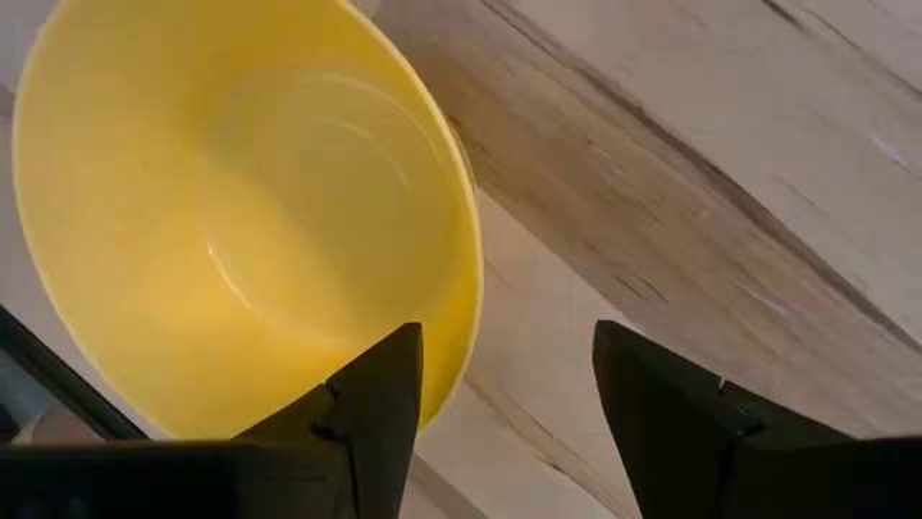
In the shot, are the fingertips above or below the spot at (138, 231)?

below

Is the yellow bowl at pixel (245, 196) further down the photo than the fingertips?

no

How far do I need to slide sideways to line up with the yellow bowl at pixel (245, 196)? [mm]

left 83

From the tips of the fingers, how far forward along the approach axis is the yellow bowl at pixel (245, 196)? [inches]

2.1

